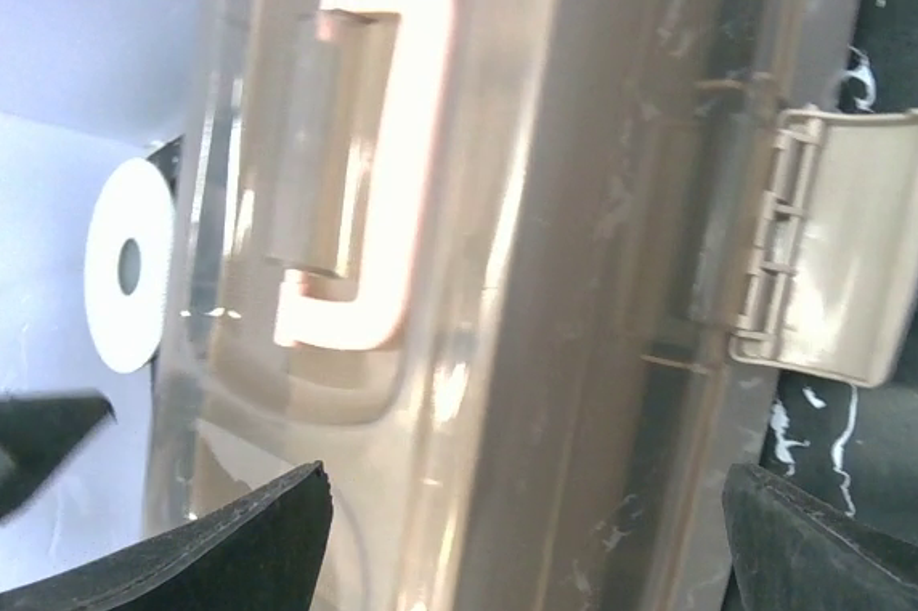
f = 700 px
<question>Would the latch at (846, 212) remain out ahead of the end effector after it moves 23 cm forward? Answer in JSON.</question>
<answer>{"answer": false}</answer>
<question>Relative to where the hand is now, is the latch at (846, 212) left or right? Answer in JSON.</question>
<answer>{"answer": "right"}</answer>
